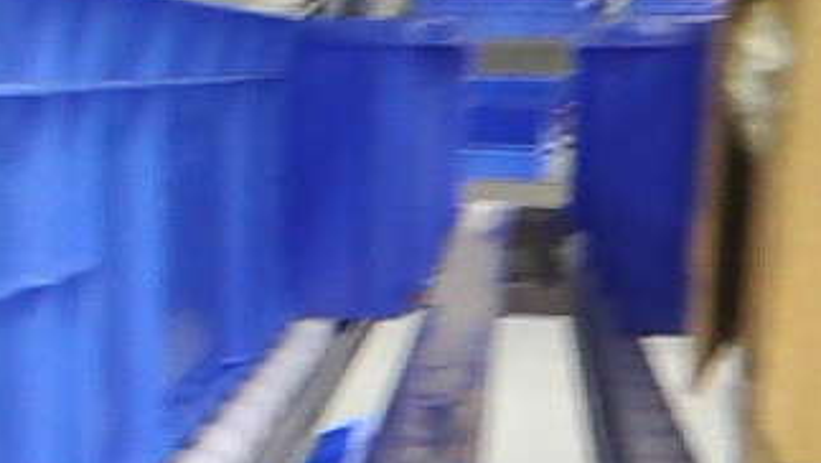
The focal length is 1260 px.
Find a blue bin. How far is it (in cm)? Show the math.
Location: (646, 72)
Edges: (629, 331), (646, 19)
Span in the image = √((646 − 629)² + (331 − 19)²) = 312 px
Real span ≈ 17.2 cm
Depth = focal length × real span ÷ span in the image = 1260 × 17.2 ÷ 312 = 69.5 cm
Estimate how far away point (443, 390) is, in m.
0.483
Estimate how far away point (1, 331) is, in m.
0.313
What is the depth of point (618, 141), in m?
0.693
